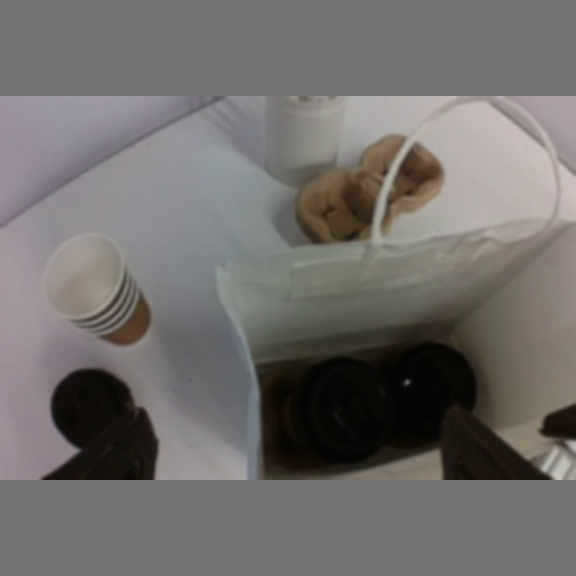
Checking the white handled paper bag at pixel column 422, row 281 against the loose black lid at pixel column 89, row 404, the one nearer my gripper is the white handled paper bag.
